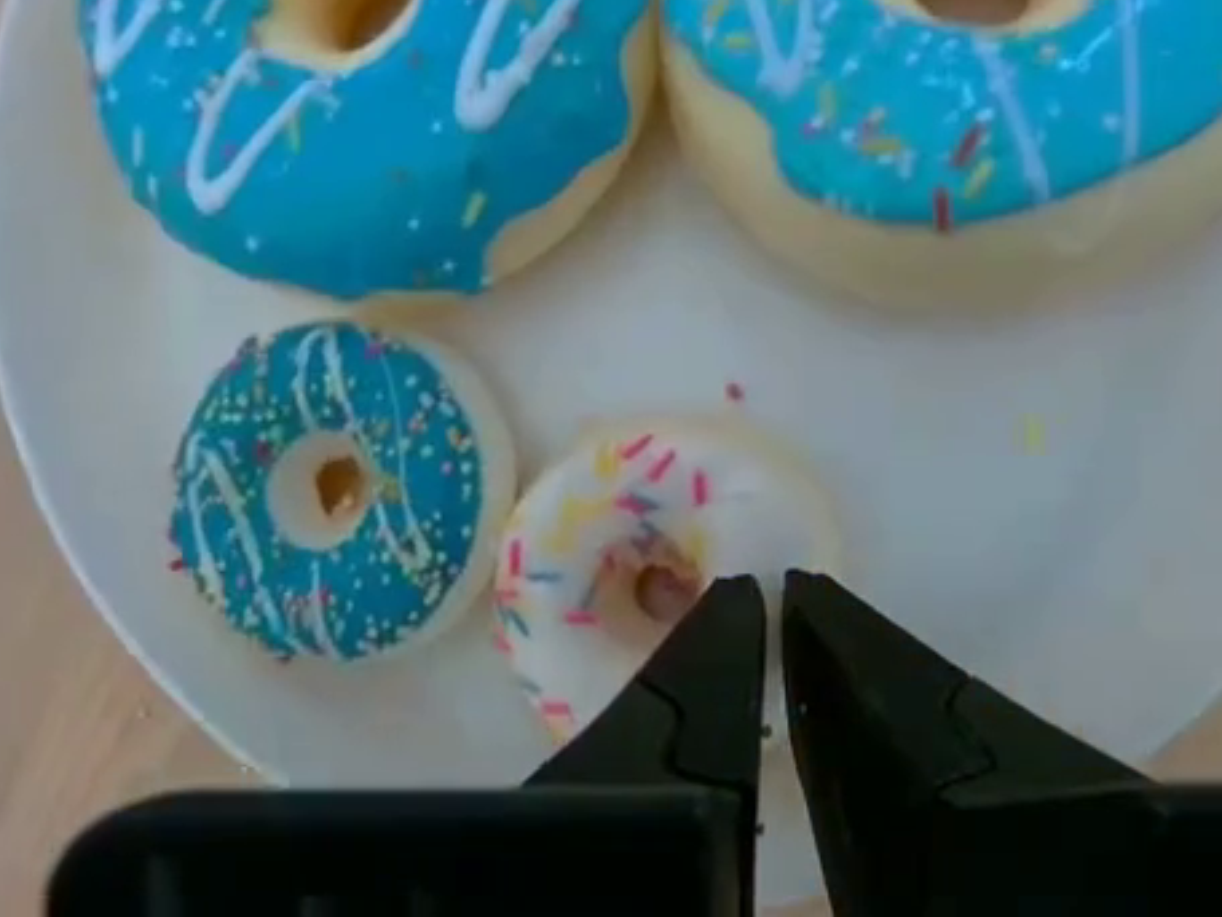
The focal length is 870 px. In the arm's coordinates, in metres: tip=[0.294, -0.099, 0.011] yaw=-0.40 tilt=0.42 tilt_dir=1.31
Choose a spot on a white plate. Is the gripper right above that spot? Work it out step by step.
White plate: pixel (1105, 411)
Going straight down, the gripper lands at: (760, 587)
Offset right in the image ~ 0.045 m
Offset up in the image ~ 0.024 m
Image right, in the arm's axes = (cos(yaw), sin(yaw)) = (cos(-0.40), sin(-0.40)) = (0.921, -0.389)
Image up, in the arm's axes = (-sin(yaw), cos(yaw)) = (0.389, 0.921)
Move = offset right * image right + offset up * image up = 0.045 * (0.921, -0.389) + 0.024 * (0.389, 0.921) = (0.051, 0.005) m
Goal = tip + move = (0.294, -0.099) + (0.051, 0.005) = (0.345, -0.094) m
Length of the move = sqrt(0.051**2 + 0.005**2) = 0.051 m
Lined up (within 0.02 m)? 0.051 >= 0.02, so no
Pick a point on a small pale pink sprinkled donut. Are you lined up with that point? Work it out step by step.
Small pale pink sprinkled donut: pixel (652, 532)
Going straight down, the gripper lands at: (760, 587)
Offset right in the image ~ -0.014 m
Offset up in the image ~ 0.008 m
Image right, in the arm's axes = (cos(yaw), sin(yaw)) = (cos(-0.40), sin(-0.40)) = (0.921, -0.389)
Image up, in the arm's axes = (-sin(yaw), cos(yaw)) = (0.389, 0.921)
Move = offset right * image right + offset up * image up = -0.014 * (0.921, -0.389) + 0.008 * (0.389, 0.921) = (-0.010, 0.013) m
Goal = tip + move = (0.294, -0.099) + (-0.010, 0.013) = (0.284, -0.086) m
Length of the move = sqrt((-0.010)**2 + 0.013**2) = 0.016 m
Lined up (within 0.02 m)? 0.016 < 0.02, so yes
